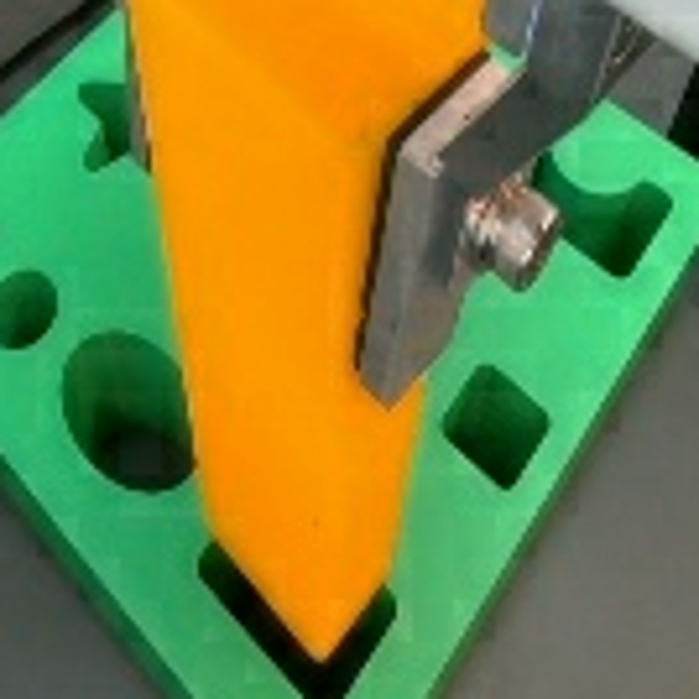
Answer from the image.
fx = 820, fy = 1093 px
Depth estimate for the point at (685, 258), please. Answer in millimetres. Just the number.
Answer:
303
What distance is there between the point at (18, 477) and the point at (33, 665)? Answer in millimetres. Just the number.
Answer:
58
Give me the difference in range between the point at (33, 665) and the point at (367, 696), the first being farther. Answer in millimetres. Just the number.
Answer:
43
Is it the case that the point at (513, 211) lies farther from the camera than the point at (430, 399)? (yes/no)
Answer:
No.
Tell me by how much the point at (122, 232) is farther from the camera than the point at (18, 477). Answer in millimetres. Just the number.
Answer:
45
